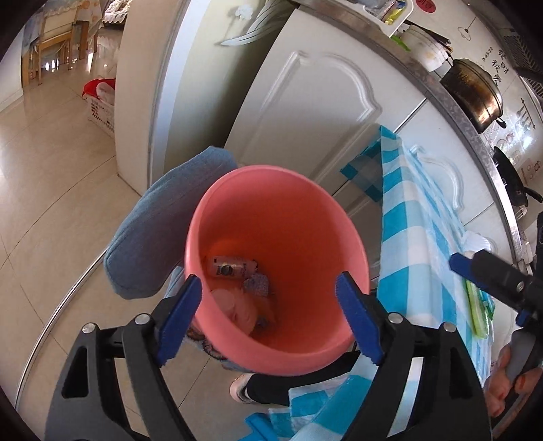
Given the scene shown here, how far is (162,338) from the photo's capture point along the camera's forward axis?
0.062 meters

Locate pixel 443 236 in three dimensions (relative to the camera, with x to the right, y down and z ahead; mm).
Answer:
(260, 22, 229)

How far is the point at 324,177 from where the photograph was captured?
620mm

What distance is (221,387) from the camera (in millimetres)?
463

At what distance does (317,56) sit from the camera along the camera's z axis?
39.0 cm

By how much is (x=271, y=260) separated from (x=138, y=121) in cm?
46.5

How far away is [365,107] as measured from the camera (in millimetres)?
430

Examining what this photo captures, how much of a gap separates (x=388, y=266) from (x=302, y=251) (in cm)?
15.2

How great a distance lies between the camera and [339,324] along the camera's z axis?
0.204 m

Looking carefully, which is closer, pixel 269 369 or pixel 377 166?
pixel 269 369

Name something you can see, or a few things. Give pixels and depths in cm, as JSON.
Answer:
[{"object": "small white bottle", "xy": [233, 267], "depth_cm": 37.6}, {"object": "blue-grey cushion", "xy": [163, 223], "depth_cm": 20.2}, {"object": "pink trash bin", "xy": [304, 217], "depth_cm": 29.5}]

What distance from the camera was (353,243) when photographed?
0.834 ft

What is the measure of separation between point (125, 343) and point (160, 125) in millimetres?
483

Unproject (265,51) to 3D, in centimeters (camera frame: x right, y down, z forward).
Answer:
(-1.0, -57.7, 53.0)

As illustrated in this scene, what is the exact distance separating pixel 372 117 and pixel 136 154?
2.158ft

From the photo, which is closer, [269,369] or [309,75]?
[269,369]

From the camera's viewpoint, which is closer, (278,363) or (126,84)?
(278,363)

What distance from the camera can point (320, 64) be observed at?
0.403 meters
